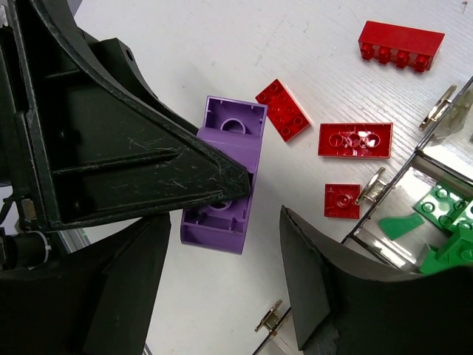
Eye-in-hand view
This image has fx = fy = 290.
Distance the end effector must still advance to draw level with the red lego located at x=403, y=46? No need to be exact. 6 inches
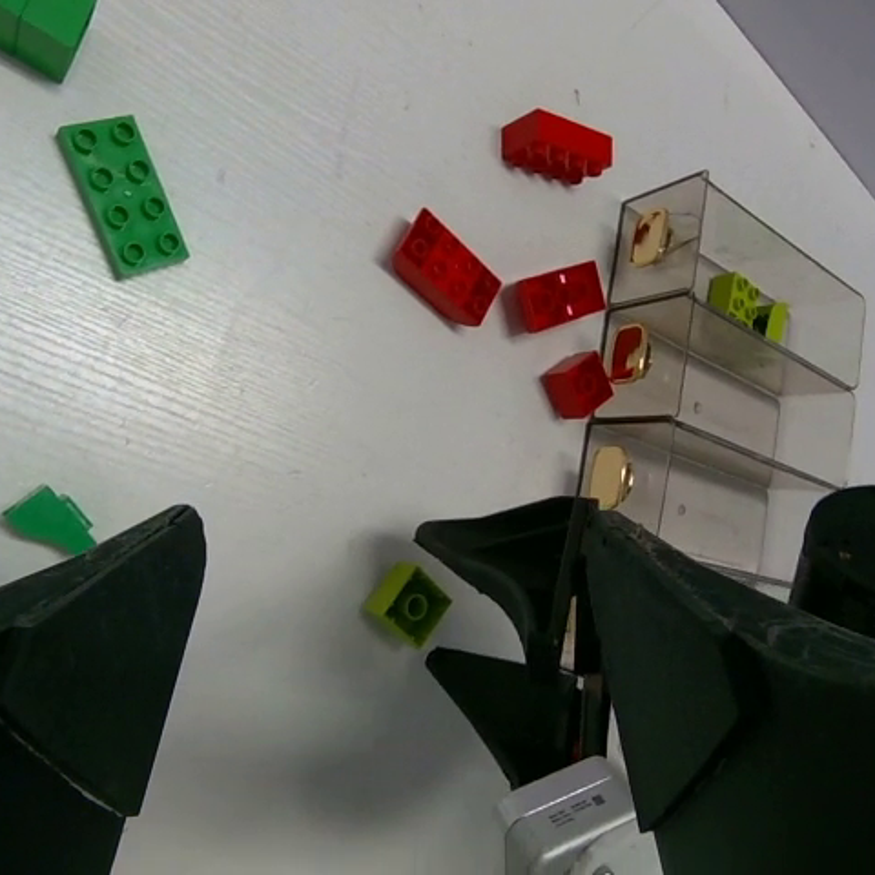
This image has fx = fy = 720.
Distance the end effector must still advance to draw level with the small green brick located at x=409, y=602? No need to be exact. 4 inches
